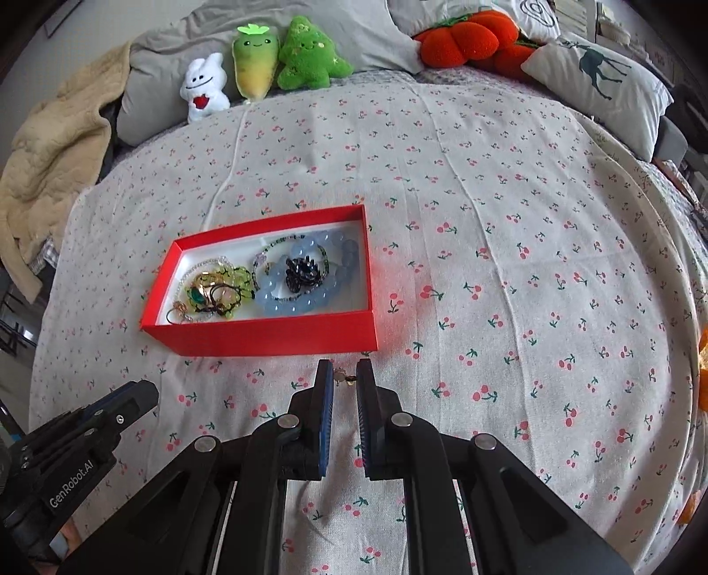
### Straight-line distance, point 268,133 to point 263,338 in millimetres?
around 338 millimetres

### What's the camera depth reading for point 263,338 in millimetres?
around 175 millimetres

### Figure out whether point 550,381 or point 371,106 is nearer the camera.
point 550,381

